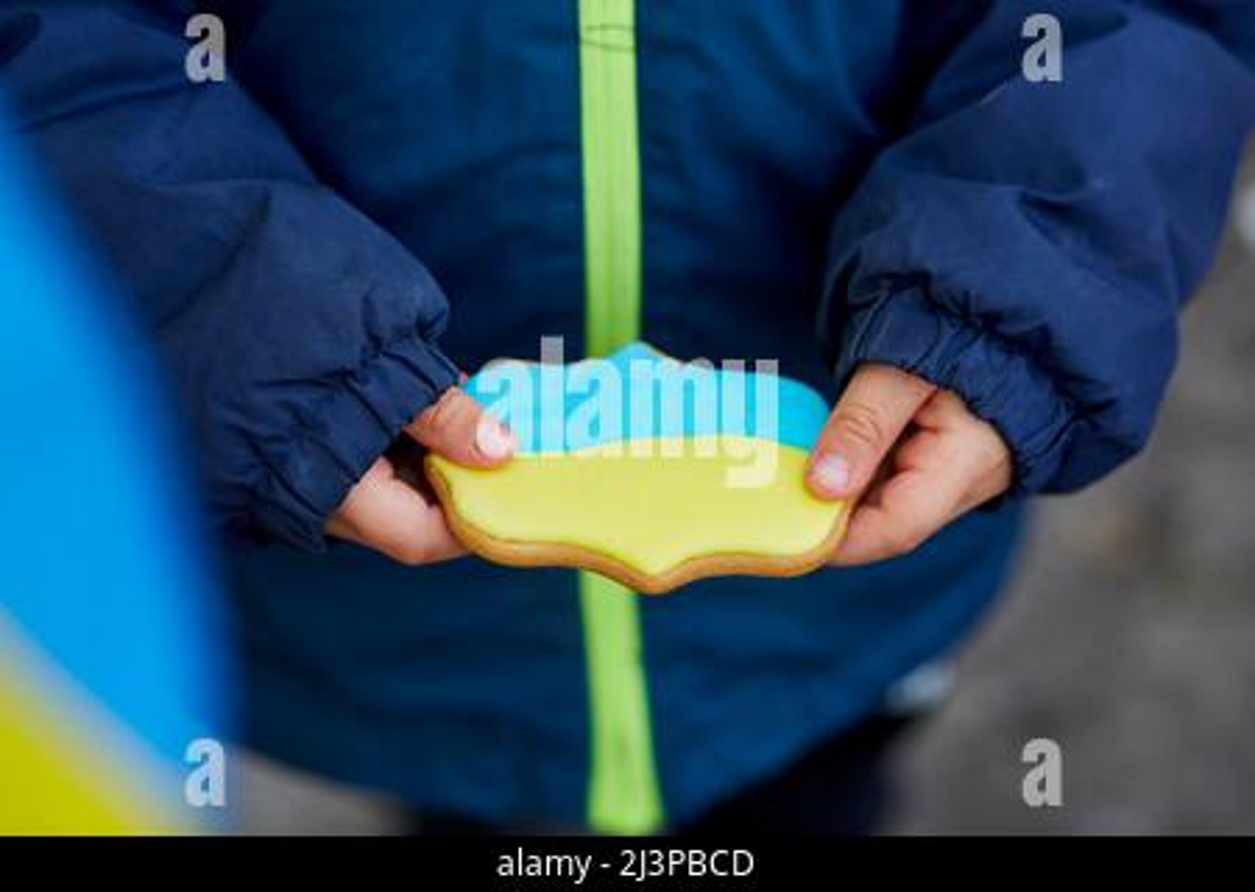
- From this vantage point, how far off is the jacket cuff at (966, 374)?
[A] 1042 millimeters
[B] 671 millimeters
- B
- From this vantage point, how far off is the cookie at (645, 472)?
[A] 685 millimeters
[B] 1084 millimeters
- A
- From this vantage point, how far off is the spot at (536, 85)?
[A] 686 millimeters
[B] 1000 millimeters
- A
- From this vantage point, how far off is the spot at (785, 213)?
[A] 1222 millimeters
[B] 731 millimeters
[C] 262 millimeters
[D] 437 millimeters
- B
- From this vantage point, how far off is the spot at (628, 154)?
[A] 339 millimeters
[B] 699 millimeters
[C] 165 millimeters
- B
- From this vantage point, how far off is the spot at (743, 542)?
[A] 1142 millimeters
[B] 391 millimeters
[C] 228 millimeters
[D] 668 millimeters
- D
